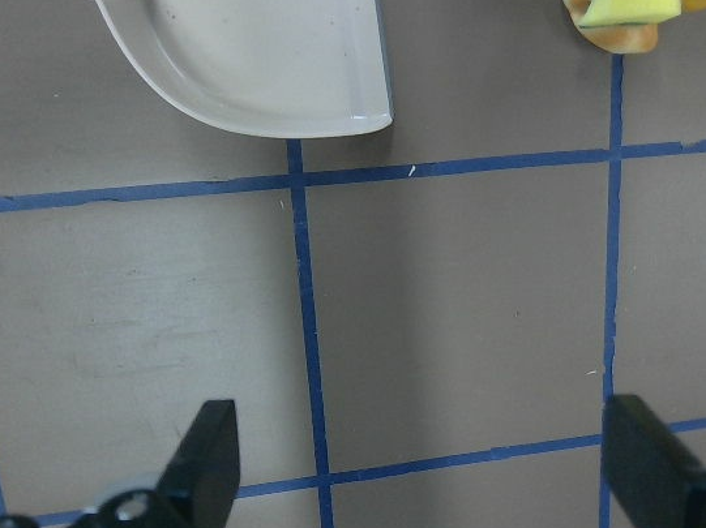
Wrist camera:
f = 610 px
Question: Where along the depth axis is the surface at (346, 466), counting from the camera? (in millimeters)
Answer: 482mm from the camera.

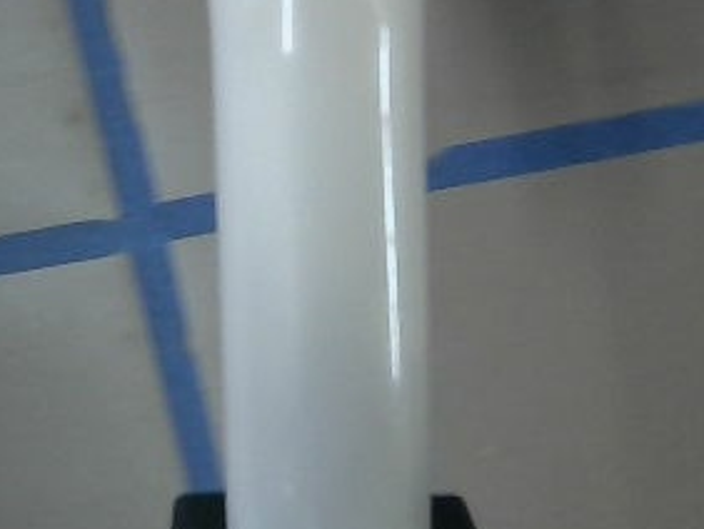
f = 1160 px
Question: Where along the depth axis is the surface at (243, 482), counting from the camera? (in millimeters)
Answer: 135mm from the camera.

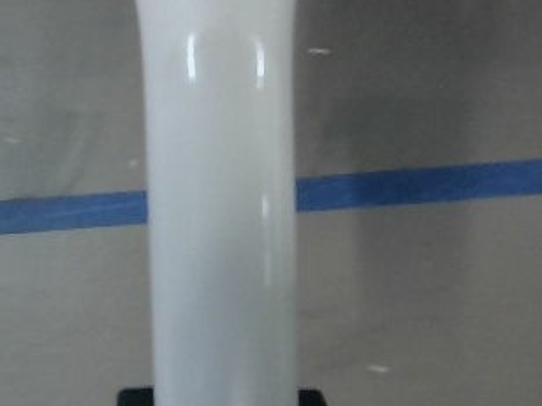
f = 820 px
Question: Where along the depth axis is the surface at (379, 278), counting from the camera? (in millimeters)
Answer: 229mm from the camera.

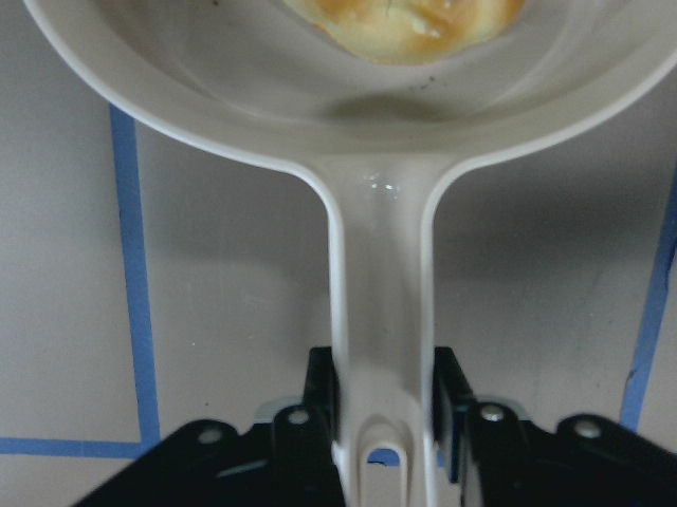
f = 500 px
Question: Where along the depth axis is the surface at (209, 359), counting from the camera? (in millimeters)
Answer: 233mm from the camera.

